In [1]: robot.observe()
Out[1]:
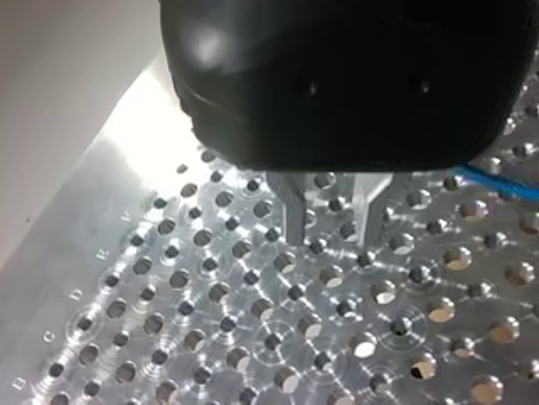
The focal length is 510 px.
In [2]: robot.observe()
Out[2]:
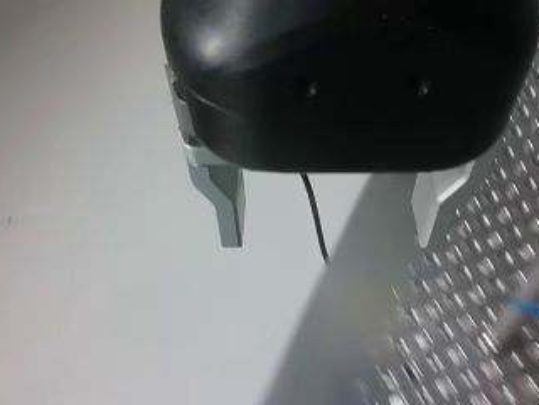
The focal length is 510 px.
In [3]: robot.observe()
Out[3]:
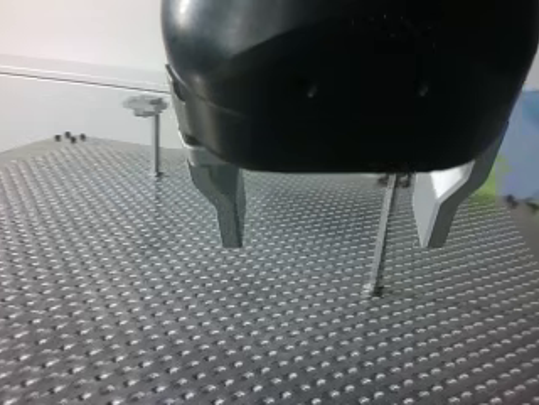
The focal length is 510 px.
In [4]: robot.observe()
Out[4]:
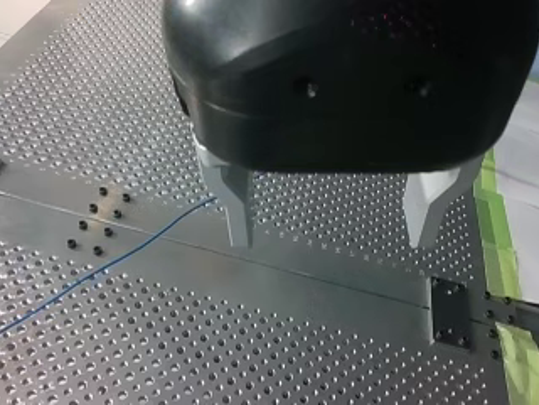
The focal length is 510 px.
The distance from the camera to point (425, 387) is 0.571 m.
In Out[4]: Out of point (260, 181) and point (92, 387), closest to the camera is point (92, 387).
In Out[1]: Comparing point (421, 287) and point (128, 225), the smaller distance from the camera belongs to point (421, 287).
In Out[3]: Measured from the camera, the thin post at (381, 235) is 0.460 m away.
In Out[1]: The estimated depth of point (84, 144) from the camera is 0.277 m.
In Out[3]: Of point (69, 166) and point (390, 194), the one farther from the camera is point (69, 166).
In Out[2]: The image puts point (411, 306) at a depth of 0.314 m.
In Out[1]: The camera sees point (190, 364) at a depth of 0.188 m.
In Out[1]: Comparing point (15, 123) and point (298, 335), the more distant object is point (15, 123).
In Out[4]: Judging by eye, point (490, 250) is 0.742 m from the camera.
